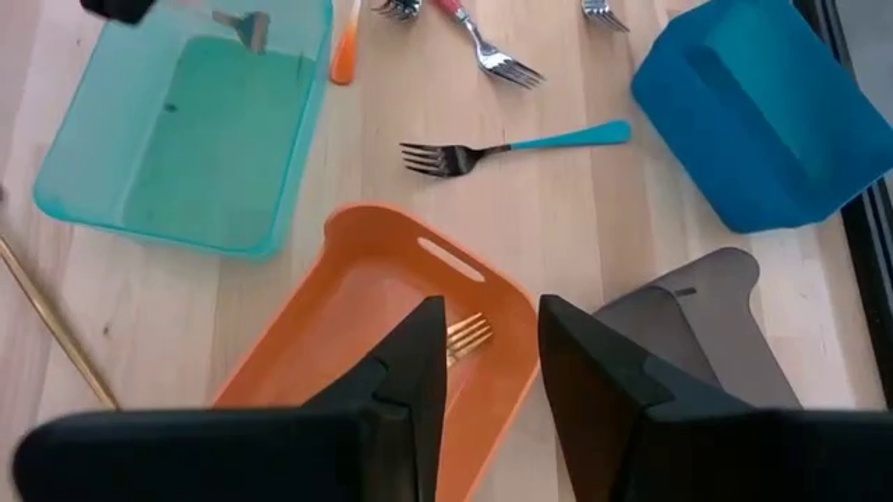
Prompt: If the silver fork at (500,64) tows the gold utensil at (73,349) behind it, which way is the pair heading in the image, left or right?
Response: right

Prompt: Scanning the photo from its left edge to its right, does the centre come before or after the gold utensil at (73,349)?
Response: after

